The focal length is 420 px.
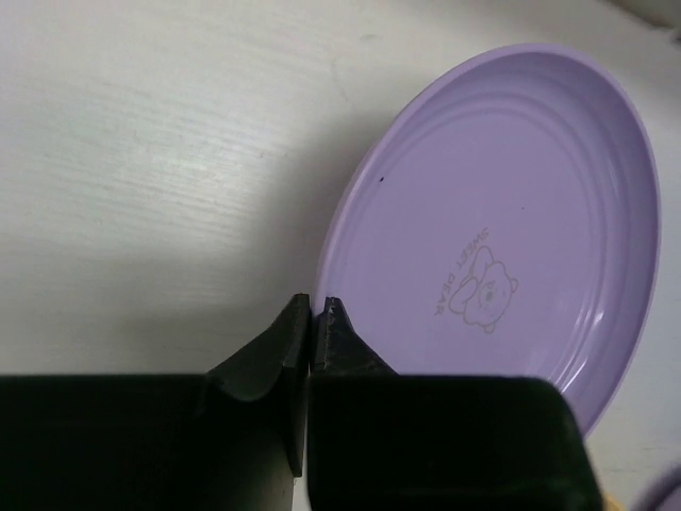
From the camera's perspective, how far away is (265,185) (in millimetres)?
195

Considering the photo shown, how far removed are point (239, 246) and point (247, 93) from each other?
0.07 meters

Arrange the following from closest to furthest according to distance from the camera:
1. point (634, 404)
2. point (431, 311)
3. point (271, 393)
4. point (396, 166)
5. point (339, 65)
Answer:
point (271, 393)
point (396, 166)
point (431, 311)
point (339, 65)
point (634, 404)

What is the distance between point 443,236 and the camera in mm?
170

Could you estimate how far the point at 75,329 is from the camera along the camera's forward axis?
0.17 m

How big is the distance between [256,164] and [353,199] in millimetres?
81

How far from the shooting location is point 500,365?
200mm

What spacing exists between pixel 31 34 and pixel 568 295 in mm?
259

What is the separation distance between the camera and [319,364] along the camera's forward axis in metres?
0.09

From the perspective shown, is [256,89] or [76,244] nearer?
[76,244]

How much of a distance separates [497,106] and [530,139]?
24 mm

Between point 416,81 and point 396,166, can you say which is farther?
point 416,81

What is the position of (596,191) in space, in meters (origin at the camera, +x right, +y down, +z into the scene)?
(0.126, -0.033, 0.198)

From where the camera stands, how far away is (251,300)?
19.6cm

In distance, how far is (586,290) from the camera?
0.685 feet

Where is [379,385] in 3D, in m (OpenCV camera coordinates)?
(0.004, 0.010, 0.034)

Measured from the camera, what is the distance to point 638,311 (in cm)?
20.5

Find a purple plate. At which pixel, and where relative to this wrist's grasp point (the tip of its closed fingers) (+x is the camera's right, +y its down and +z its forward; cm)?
[500,213], offset (7.8, -3.7, 3.0)
